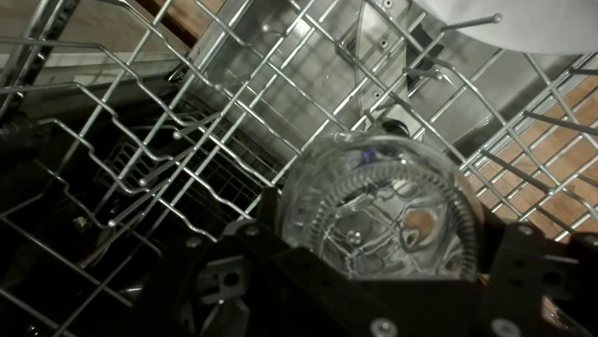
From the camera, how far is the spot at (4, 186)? around 31.0 cm
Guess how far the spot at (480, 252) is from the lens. around 13.1 cm
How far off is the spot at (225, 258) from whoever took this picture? around 11.1 cm
